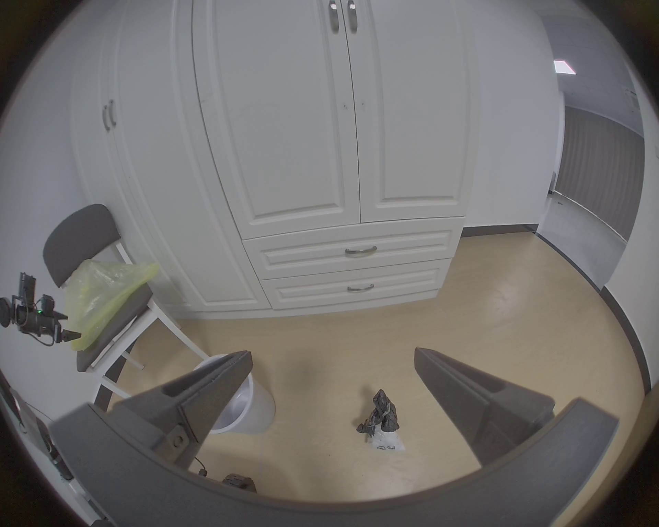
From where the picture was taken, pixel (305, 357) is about 662 millimeters away.
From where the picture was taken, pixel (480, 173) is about 922 millimeters away.
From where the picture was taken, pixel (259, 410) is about 386 millimeters away.
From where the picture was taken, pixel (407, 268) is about 663 millimeters away.
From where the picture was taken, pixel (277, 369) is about 627 millimeters away.
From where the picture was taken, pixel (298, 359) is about 654 millimeters away.
